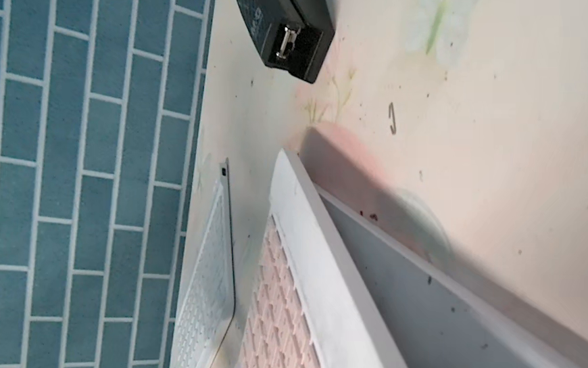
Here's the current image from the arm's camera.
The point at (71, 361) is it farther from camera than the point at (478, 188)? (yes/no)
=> Yes
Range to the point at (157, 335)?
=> 70.8 cm
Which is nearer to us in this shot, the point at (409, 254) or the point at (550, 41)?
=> The point at (550, 41)
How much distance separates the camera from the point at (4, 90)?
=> 62.5 cm
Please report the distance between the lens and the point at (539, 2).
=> 10.9 cm
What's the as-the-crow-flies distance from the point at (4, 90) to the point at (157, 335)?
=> 34.1 cm
